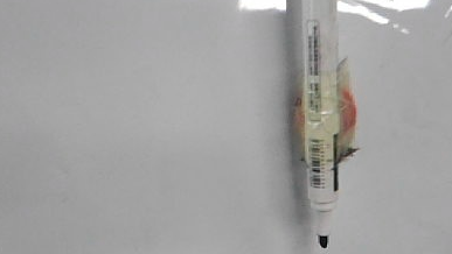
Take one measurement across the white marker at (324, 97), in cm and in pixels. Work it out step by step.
Physical span ~ 1.5 cm
Opposite edges: (302, 98), (338, 97)
Span in pixels = sqrt((338 - 302)**2 + (98 - 97)**2) = 36 px
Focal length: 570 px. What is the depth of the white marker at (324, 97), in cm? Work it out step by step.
Depth = focal length * physical span / span in pixels = 570 * 1.5 / 36 = 23.8 cm
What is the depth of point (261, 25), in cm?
26.6
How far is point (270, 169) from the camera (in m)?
0.285
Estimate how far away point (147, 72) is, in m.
0.266
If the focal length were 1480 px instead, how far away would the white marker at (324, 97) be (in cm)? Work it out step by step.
Depth = focal length * physical span / span in pixels = 1480 * 1.5 / 36 = 61.7 cm
